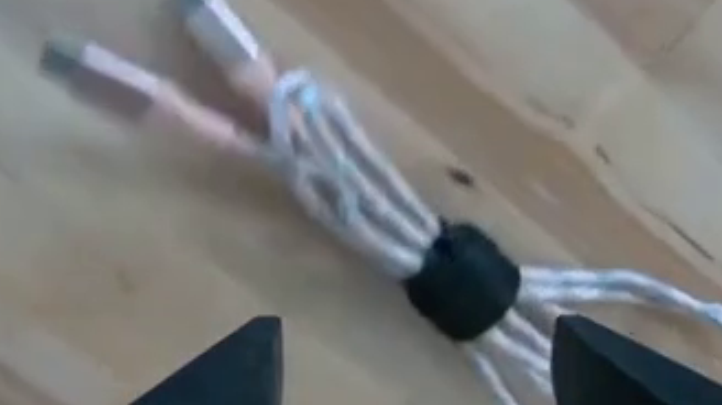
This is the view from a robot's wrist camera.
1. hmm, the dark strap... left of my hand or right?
Right.
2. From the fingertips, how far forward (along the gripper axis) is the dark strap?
The dark strap is 1.7 in ahead.
